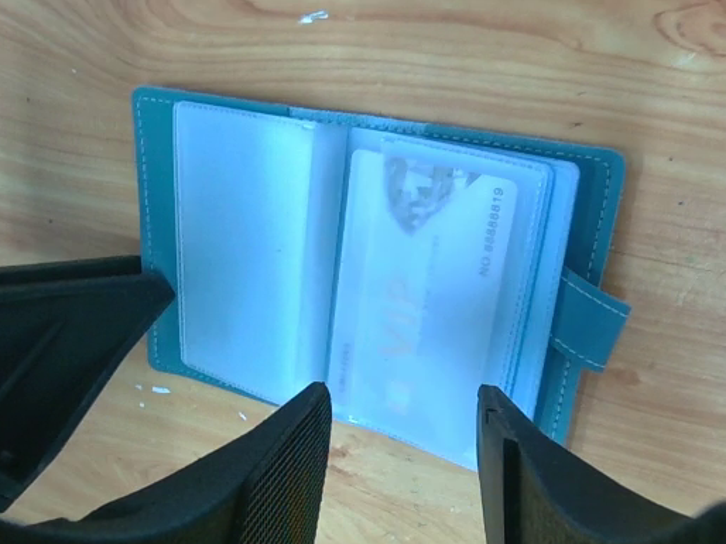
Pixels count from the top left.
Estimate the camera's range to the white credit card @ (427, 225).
17.6 centimeters.
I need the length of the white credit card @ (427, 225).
8.7 centimeters.
